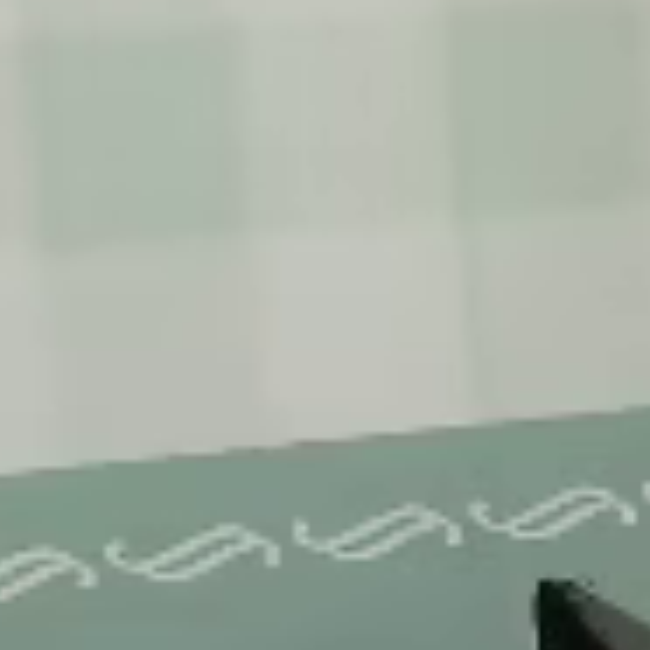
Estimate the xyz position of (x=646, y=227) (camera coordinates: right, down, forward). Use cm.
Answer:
(6.1, -1.9, 32.6)

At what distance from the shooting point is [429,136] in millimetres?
317

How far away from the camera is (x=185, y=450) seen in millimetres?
306

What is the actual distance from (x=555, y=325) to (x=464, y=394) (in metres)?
0.02

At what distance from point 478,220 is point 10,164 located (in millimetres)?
88

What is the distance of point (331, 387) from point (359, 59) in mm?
61

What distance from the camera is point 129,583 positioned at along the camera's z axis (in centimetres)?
30.3

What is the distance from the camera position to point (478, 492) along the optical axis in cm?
31.8

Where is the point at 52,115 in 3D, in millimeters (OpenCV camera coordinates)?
(-49, -38, 301)

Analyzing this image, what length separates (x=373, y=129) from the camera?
1.031 ft

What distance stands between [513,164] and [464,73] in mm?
19

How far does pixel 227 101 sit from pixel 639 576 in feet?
0.39

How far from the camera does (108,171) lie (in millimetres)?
303

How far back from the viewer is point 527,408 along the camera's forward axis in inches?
12.62

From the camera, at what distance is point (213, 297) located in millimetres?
307

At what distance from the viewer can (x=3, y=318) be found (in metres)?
0.30

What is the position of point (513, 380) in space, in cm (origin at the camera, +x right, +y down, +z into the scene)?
(3.6, 1.1, 32.0)

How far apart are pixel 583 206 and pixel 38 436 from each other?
11.2 centimetres
